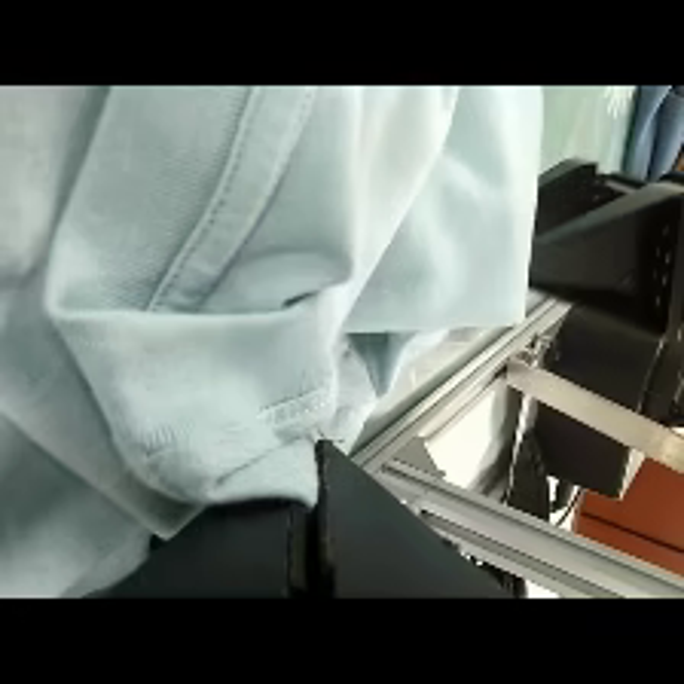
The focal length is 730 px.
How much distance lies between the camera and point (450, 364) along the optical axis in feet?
1.426

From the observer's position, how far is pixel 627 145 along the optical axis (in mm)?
657

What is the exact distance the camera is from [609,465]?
55.0 centimetres

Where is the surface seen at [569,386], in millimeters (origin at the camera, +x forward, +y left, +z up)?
(506, -173, -22)

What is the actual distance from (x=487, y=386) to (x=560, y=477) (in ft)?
0.466

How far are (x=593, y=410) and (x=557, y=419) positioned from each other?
6.7 centimetres

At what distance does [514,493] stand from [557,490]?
7.7cm

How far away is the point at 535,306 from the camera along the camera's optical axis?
560 millimetres

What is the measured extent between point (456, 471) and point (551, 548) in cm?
17.7

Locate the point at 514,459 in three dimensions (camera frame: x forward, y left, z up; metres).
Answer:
(0.575, -0.153, -0.083)

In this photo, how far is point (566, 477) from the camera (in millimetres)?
582

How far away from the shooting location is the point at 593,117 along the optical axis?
54.6 cm

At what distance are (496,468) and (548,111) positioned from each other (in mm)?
267

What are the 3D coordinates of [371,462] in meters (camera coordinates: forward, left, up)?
(0.359, -0.026, -0.053)

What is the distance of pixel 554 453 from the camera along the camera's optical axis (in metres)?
0.578

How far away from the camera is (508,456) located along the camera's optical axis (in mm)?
588

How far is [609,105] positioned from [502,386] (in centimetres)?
24.0

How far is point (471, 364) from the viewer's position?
45.9 cm
